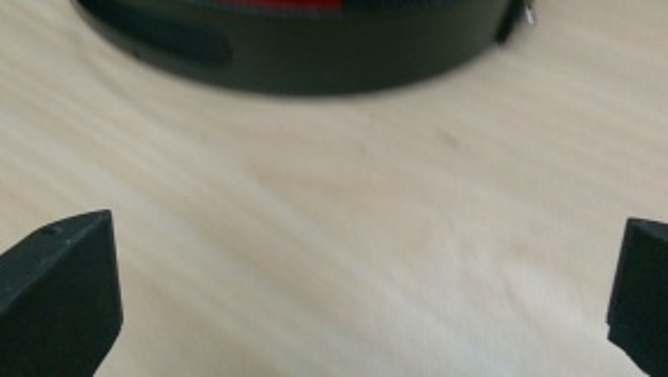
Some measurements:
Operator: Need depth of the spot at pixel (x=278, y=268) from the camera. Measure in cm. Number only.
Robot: 16.1
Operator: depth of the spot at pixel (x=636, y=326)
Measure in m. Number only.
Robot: 0.083
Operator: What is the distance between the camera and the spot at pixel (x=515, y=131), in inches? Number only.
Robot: 8.2
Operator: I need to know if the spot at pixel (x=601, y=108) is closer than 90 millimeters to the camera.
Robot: nope
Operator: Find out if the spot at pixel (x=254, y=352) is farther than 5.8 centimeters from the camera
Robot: yep
